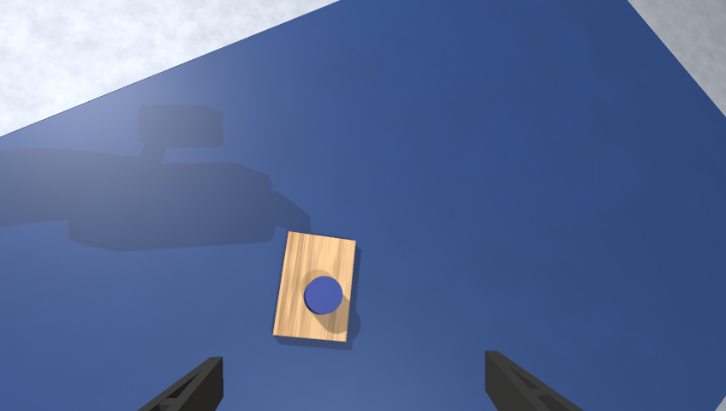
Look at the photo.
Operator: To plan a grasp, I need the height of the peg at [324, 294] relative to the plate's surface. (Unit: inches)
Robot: 0.7 inches
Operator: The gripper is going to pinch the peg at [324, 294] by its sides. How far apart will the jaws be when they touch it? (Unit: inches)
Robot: 1.1 inches
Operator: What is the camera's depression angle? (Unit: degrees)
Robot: 69 degrees
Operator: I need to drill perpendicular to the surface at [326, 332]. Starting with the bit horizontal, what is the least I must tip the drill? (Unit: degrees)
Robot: 90 degrees
